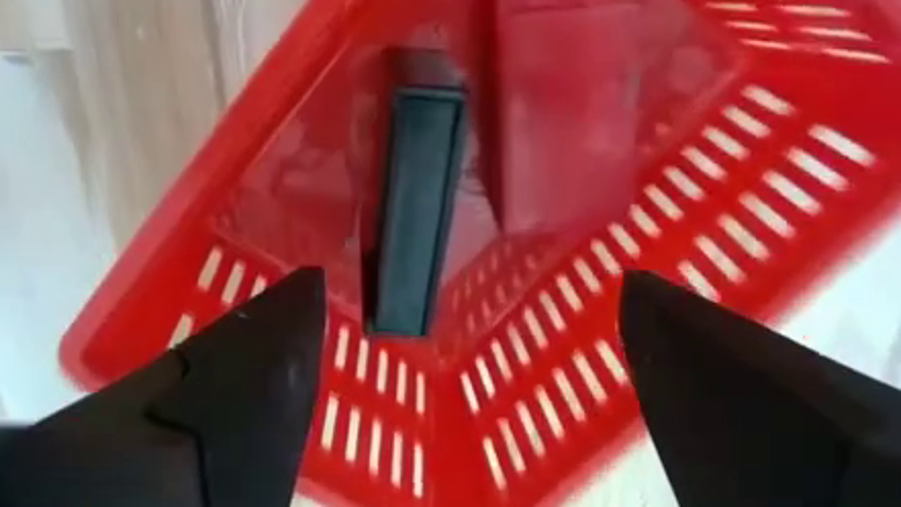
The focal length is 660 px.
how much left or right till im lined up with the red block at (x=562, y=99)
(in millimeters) 25 mm right.
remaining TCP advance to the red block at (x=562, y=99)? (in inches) 2.3 in.
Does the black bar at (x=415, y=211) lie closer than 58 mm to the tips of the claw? Yep.
